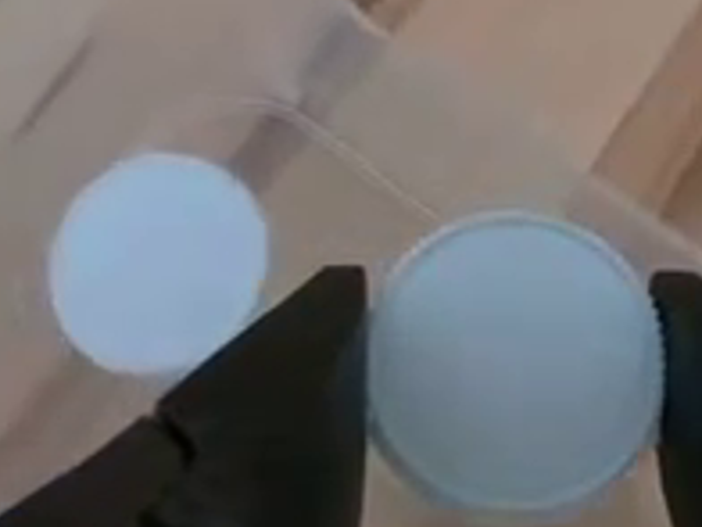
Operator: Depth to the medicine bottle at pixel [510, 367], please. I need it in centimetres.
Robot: 9.9 cm
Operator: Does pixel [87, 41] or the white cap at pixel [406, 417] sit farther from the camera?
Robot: pixel [87, 41]
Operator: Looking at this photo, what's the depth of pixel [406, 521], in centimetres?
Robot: 18.6 cm
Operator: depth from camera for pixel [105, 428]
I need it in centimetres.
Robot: 19.7 cm
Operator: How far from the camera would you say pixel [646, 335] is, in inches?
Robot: 3.9 in
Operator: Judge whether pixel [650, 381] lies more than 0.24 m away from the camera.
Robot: no
